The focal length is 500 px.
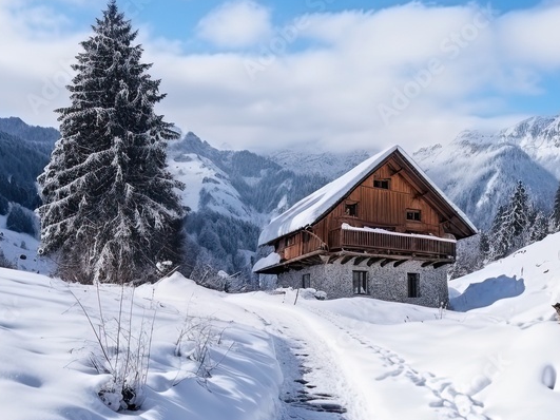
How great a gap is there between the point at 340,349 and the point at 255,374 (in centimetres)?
418

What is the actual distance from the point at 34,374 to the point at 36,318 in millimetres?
2137

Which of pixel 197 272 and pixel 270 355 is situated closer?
pixel 270 355

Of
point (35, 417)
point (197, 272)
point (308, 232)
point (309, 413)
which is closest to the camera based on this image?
point (35, 417)

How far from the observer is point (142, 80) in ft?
82.3

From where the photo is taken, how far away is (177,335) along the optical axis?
7695mm

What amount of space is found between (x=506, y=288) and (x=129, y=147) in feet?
82.4

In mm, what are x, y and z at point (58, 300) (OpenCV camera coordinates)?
(-3157, 1340, 7925)

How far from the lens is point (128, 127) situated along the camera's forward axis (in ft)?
80.5

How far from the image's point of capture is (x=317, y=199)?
95.3 feet

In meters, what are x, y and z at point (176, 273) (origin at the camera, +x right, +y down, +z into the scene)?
(-4.29, 2.80, 22.54)

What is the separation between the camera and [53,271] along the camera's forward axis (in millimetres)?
25443

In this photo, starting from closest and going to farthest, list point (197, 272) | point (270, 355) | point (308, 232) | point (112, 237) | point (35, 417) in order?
1. point (35, 417)
2. point (270, 355)
3. point (112, 237)
4. point (308, 232)
5. point (197, 272)

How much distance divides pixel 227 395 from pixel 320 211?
20234 mm

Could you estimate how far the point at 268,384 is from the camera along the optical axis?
278 inches

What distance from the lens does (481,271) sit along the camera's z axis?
5168 cm

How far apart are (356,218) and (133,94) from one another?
488 inches

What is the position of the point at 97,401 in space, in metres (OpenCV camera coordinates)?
(-1.37, 1.49, 4.10)

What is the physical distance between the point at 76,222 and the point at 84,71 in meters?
6.86

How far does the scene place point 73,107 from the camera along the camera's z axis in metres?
24.4

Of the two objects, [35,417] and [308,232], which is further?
[308,232]

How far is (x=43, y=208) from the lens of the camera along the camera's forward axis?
23.5 metres

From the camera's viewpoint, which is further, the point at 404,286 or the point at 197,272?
the point at 197,272
